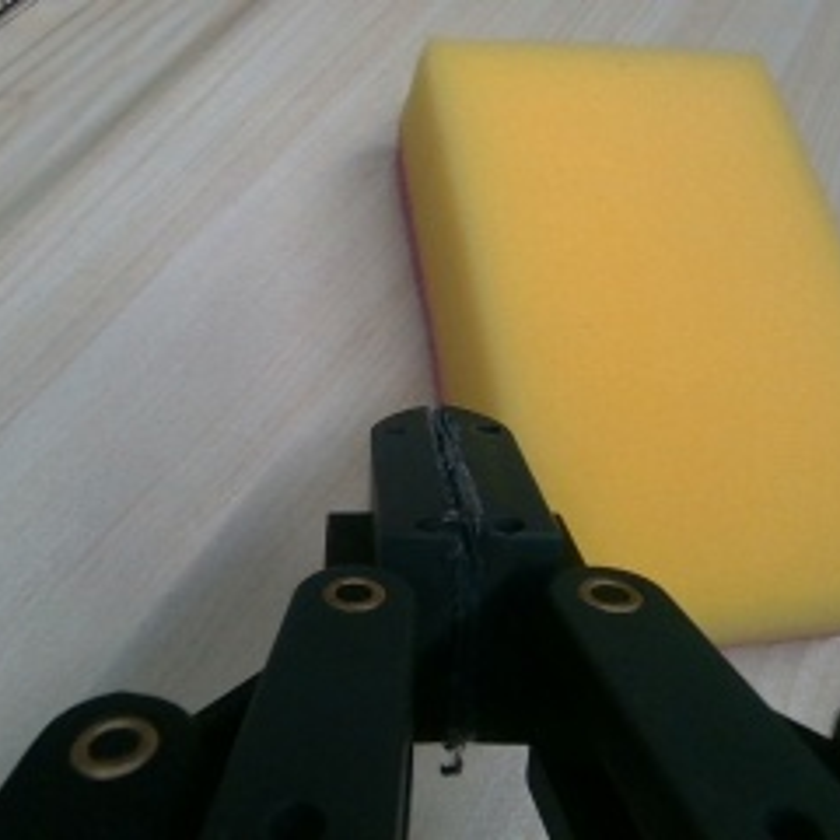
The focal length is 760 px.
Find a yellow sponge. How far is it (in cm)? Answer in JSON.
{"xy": [659, 330], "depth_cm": 12.0}
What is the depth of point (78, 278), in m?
0.14
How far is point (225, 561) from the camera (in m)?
0.12
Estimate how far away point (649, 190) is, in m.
0.13
